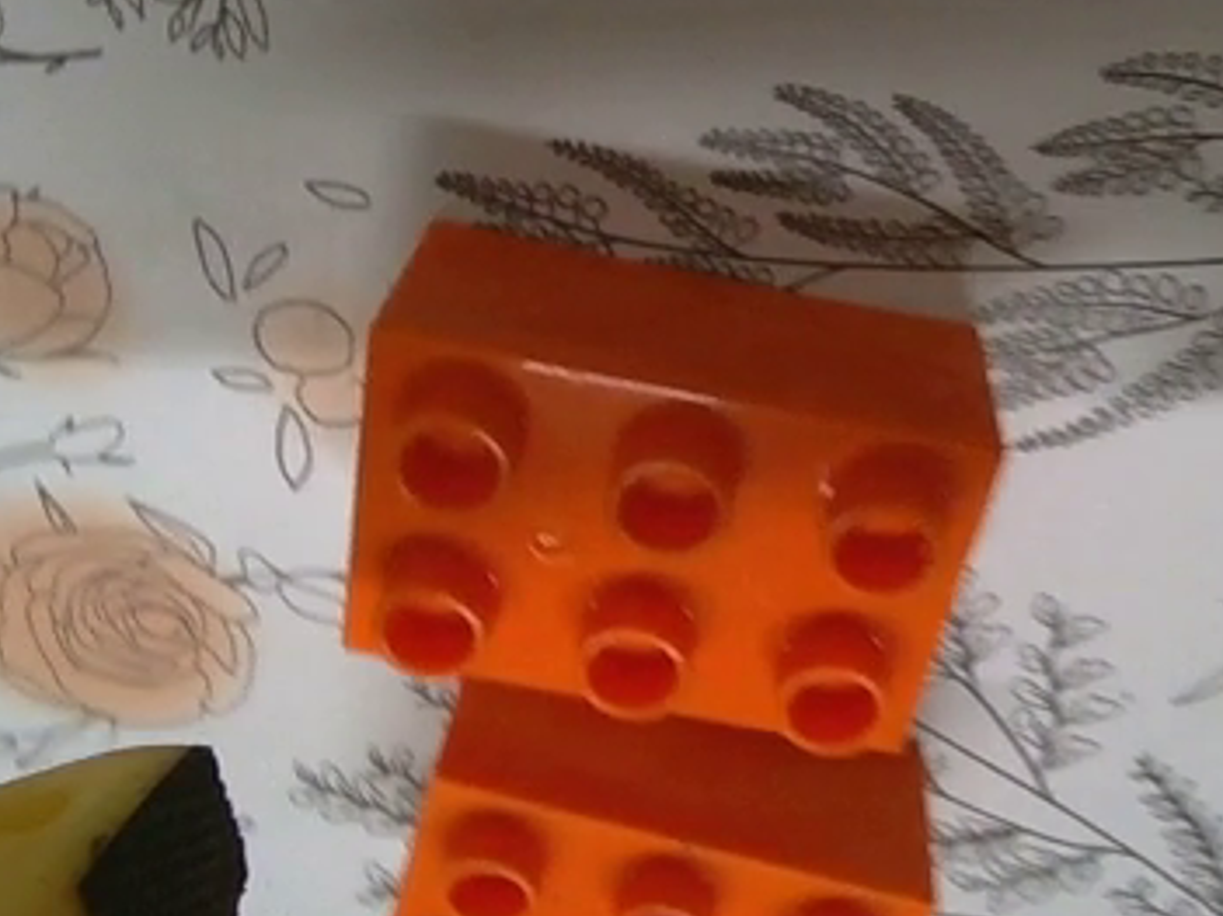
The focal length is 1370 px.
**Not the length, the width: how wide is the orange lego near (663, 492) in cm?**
4.6

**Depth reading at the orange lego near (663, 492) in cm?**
10.2

